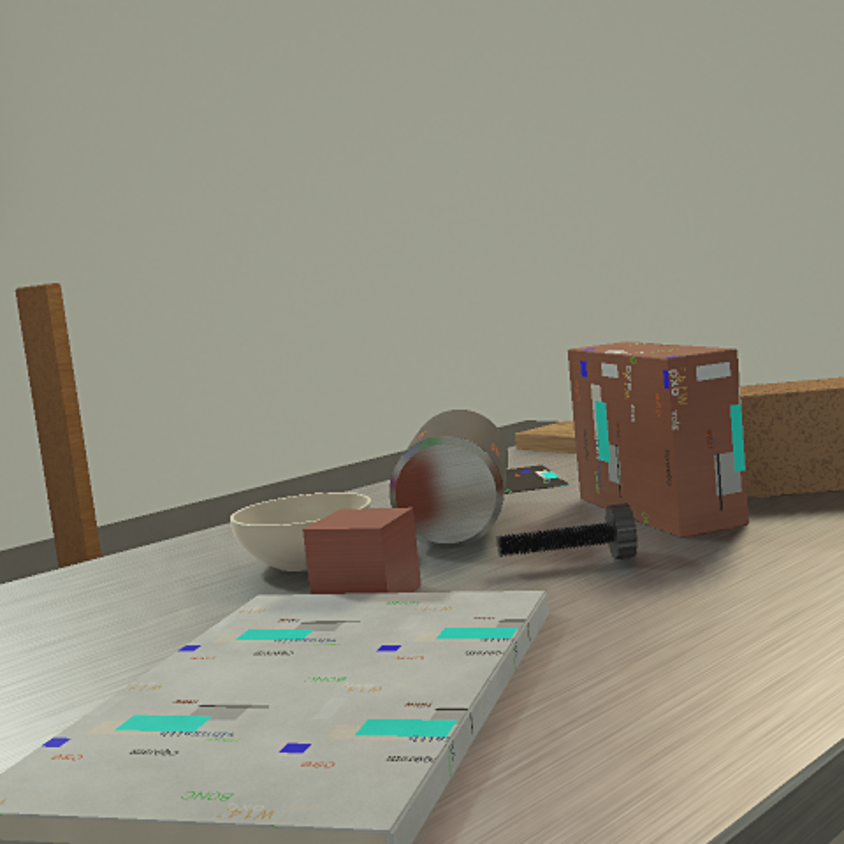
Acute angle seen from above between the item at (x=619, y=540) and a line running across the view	4°
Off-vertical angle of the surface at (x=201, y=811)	90°
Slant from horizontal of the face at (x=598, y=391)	90°
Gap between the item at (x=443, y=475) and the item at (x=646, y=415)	4.5 cm
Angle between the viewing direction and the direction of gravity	82°
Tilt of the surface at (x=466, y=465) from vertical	0°
